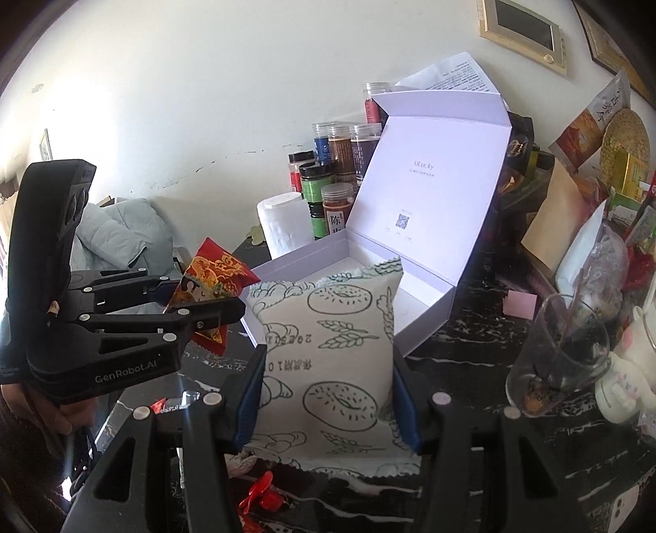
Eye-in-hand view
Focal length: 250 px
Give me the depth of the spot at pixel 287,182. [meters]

Its depth is about 0.624 meters.

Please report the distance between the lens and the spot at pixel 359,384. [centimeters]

About 8.9 centimeters from the camera.

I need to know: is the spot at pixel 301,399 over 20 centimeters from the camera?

No

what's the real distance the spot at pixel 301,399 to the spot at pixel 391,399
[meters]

That's roughly 0.036 meters.

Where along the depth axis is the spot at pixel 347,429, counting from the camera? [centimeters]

I'd estimate 8.5 centimeters.

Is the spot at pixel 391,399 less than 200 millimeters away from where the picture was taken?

Yes

